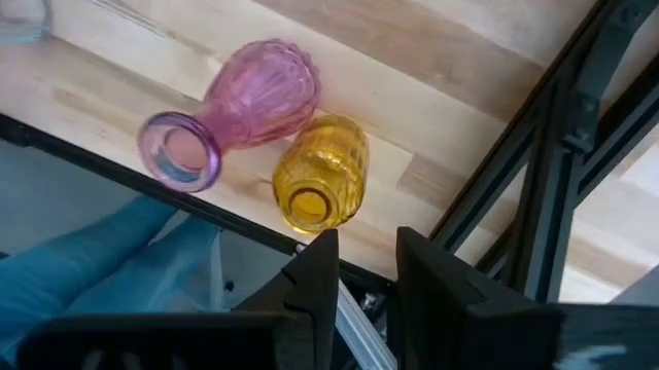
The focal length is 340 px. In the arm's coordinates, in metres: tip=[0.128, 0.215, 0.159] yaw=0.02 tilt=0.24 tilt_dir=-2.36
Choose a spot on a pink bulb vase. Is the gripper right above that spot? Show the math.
Pink bulb vase: at (239, 107)
Going straight down, the gripper lands at: (389, 99)
Error right in the picture ≈ -0.076 m
Error up in the picture ≈ 0.019 m (measured in the arm's xy plane; from this camera angle, the point appears below the landing spot)
Picture right, in the arm's axes = (cos(yaw), sin(yaw)) = (cos(0.02), sin(0.02)) = (1.000, 0.020)
Picture up, in the arm's axes = (-sin(yaw), cos(yaw)) = (-0.020, 1.000)
Move = error right · picture right + error up · picture up = -0.076 · (1.000, 0.020) + 0.019 · (-0.020, 1.000) = (-0.076, 0.017) m
New position = tip + move = (0.128, 0.215) + (-0.076, 0.017) = (0.052, 0.232) m
Length of the move = √((-0.076)² + 0.017²) = 0.078 m
Lined up (within 0.02 m)? 0.078 ≥ 0.02, so no
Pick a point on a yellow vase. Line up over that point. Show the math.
Yellow vase: at (320, 178)
Going straight down, the gripper lands at: (389, 99)
Error right in the picture ≈ -0.034 m
Error up in the picture ≈ -0.024 m
Picture right, in the arm's axes = (cos(yaw), sin(yaw)) = (cos(0.02), sin(0.02)) = (1.000, 0.020)
Picture up, in the arm's axes = (-sin(yaw), cos(yaw)) = (-0.020, 1.000)
Move = error right · picture right + error up · picture up = -0.034 · (1.000, 0.020) + (-0.024) · (-0.020, 1.000) = (-0.034, -0.025) m
New position = tip + move = (0.128, 0.215) + (-0.034, -0.025) = (0.094, 0.190) m
Length of the move = √((-0.034)² + (-0.025)²) = 0.042 m
Already lined up (within 0.02 m)? 0.042 ≥ 0.02, so no
